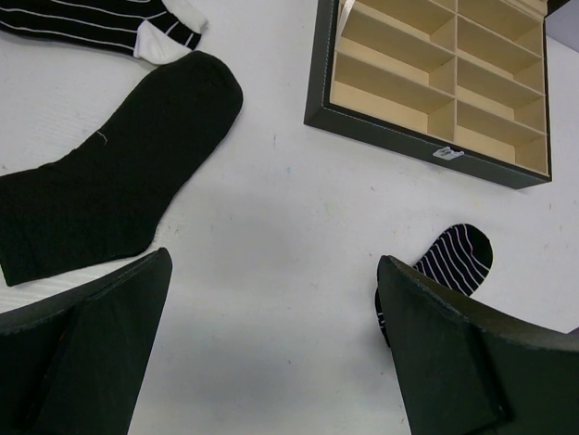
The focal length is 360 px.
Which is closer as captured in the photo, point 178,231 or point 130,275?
point 130,275

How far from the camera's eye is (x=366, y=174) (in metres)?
0.41

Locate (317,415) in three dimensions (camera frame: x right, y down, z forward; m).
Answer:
(0.027, 0.194, 0.351)

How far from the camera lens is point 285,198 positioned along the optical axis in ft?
1.22

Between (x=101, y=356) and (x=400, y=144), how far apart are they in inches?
15.06

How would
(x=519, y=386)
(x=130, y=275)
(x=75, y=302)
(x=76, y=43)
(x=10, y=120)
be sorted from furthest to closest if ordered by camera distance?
(x=76, y=43), (x=10, y=120), (x=130, y=275), (x=75, y=302), (x=519, y=386)

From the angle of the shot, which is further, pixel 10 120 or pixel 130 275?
pixel 10 120

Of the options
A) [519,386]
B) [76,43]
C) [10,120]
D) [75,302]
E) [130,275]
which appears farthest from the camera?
[76,43]

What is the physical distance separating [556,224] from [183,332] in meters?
0.54

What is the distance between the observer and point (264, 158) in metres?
0.37

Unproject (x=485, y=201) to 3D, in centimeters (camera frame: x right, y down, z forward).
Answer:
(26.3, -2.1, 48.4)

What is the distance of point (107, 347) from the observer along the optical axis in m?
0.10

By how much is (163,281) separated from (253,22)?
337 millimetres

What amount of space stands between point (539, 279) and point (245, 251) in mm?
424

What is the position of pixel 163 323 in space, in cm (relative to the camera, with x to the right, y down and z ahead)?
(-10.9, 9.1, 31.1)

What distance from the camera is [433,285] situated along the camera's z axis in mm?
108

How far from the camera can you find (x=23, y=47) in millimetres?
299

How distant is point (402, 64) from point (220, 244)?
32.0 cm

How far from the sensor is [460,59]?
1.452ft

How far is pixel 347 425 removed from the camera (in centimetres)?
36.2

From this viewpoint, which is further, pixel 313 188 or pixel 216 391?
pixel 313 188

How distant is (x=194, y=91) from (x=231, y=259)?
0.528 ft

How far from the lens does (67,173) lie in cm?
29.4
